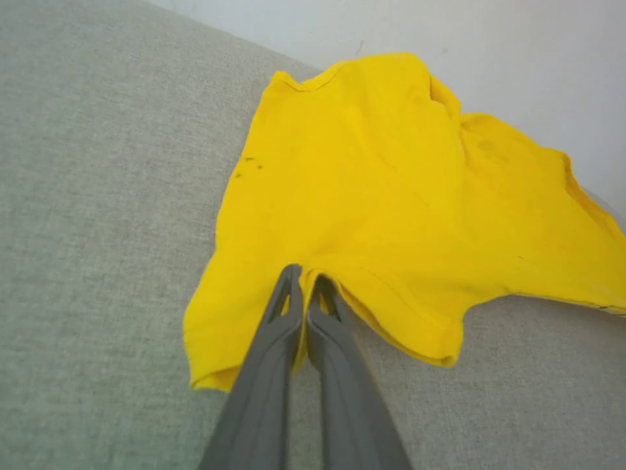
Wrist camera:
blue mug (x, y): No blue mug in this image.
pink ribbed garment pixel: Pink ribbed garment not found.
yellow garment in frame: Yes.
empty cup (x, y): Can't see any empty cup.
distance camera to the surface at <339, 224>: 16.4 cm.
